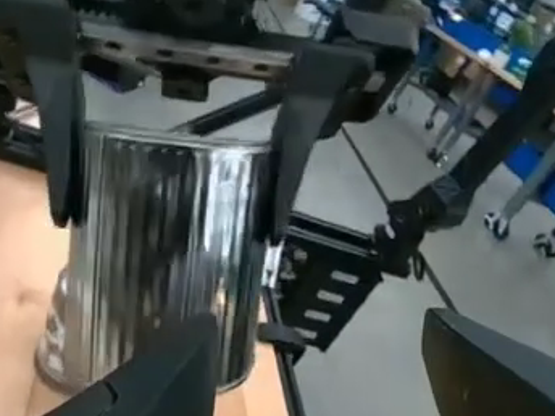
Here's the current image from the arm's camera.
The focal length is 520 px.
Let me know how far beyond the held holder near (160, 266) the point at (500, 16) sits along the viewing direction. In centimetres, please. That's about 492.3 centimetres.
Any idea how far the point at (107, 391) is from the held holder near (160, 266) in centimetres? Looks like 10.1 centimetres.
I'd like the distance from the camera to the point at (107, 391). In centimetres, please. Somewhere near 7.0 centimetres.
